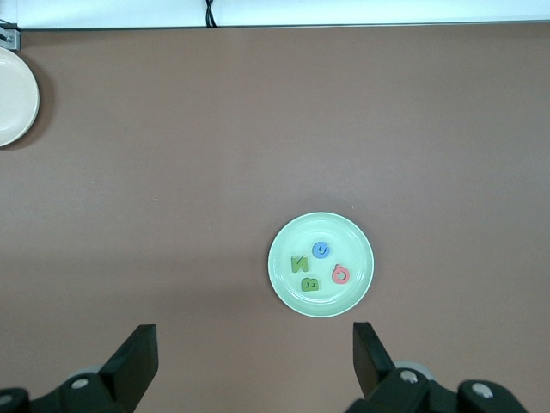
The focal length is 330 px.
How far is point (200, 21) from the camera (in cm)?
65.7
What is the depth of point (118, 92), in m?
0.662
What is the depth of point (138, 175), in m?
0.659
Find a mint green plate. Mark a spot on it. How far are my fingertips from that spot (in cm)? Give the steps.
Where the fingertips would meet: at (255, 329), depth ≈ 16.4 cm
Mint green plate: at (321, 258), depth ≈ 64.6 cm
Forward = object depth - fingertip depth = 64.6 - 16.4 = 48.2 cm
Right of the fingertips ≈ 9.7 cm
Down from the fingertips ≈ 3.8 cm
Straight-line distance = √(forward² + right² + down²) = √(48.2² + 9.7² + 3.8²) = 49.3 cm
